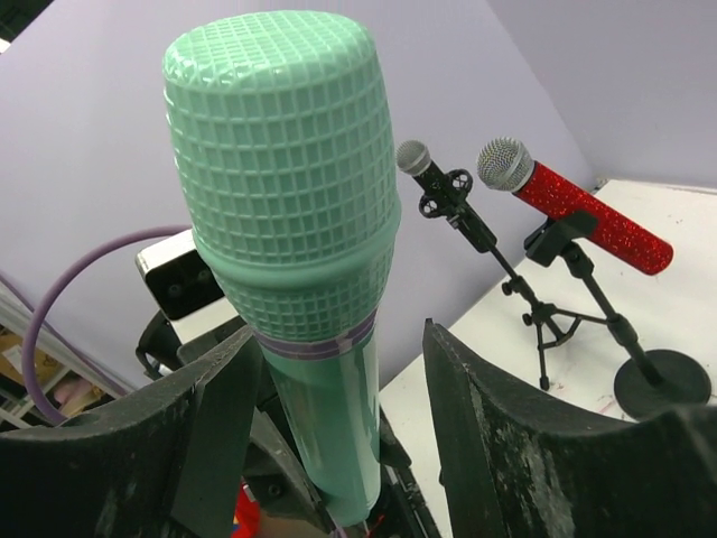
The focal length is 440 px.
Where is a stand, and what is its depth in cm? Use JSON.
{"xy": [658, 380], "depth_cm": 56.6}
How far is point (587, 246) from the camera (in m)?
0.86
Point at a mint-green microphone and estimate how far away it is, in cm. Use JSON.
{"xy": [282, 137], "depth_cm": 6.4}
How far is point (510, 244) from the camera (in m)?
1.01
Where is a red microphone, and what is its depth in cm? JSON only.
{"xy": [509, 168], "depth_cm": 41.6}
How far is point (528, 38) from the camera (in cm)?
83.9
